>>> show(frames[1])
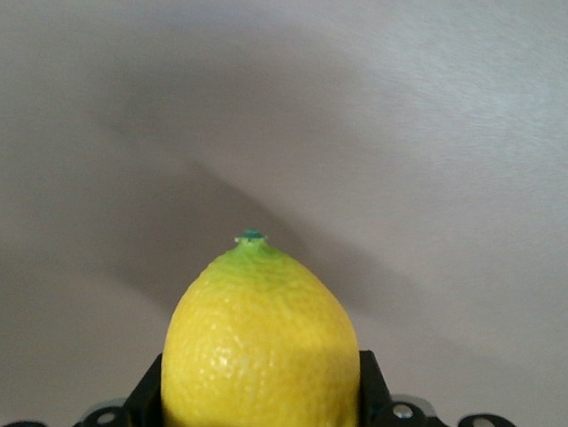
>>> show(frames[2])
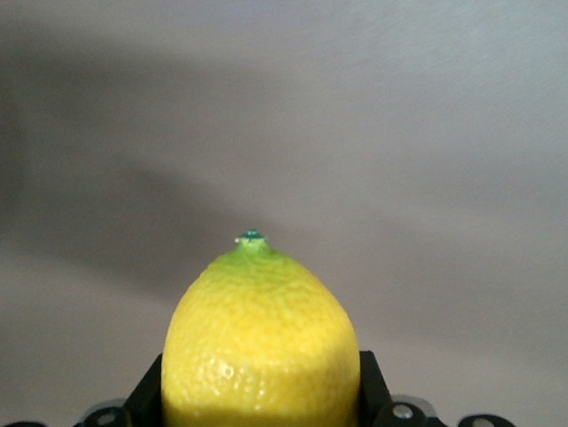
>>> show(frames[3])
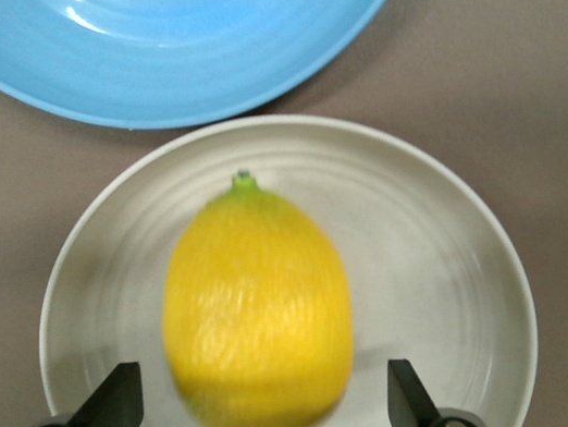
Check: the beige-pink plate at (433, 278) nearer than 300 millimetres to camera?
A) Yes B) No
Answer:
A) Yes
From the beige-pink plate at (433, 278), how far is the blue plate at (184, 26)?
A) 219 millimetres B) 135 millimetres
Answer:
B) 135 millimetres
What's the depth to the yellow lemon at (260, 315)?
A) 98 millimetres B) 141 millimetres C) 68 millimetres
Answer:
B) 141 millimetres
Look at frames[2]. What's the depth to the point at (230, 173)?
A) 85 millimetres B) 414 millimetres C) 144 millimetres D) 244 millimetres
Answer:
D) 244 millimetres
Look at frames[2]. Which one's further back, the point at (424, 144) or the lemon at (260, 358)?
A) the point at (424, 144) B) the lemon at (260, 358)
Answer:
A) the point at (424, 144)
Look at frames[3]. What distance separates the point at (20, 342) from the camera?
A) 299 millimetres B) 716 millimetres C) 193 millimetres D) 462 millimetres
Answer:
C) 193 millimetres
